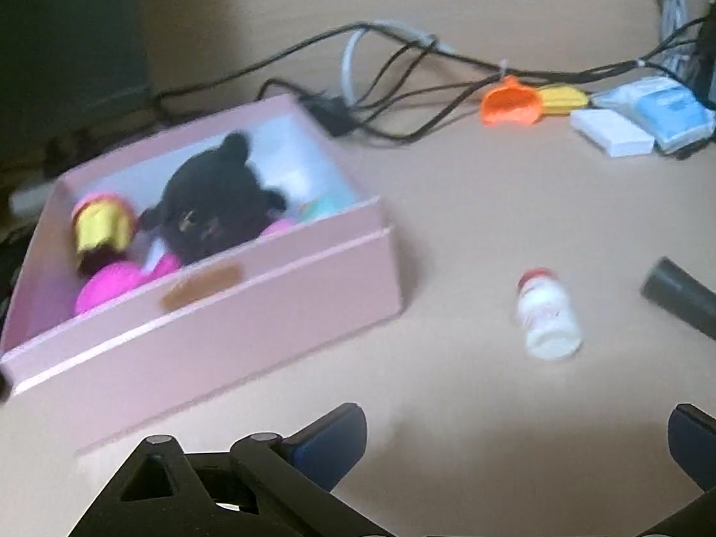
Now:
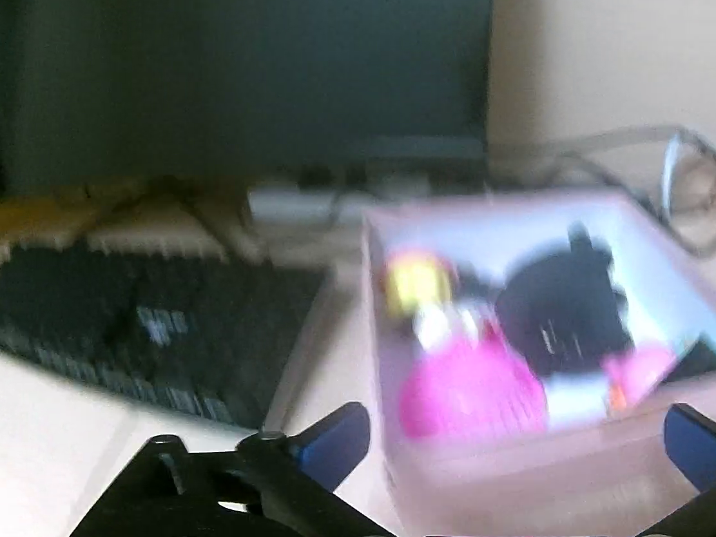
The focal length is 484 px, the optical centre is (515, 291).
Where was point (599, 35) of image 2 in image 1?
out of view
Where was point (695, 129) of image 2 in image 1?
[388, 21]
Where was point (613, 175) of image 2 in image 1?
[318, 87]
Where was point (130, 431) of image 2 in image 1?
out of view
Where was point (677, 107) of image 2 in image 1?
[372, 4]
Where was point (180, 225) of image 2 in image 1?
out of view
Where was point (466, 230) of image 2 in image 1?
[144, 169]
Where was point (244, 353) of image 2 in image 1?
out of view
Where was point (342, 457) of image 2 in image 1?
on the gripper
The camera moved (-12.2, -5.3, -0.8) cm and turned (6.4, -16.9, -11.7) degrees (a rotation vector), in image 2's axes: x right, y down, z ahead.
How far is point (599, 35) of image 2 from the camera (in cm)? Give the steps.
Same point in image 1: out of view, so can't triangulate
Estimated depth ≈ 40.0 cm
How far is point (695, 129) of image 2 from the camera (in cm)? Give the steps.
Same point in image 1: (388, 21)
Lens distortion: too large to triangulate
Estimated depth ≈ 44.5 cm
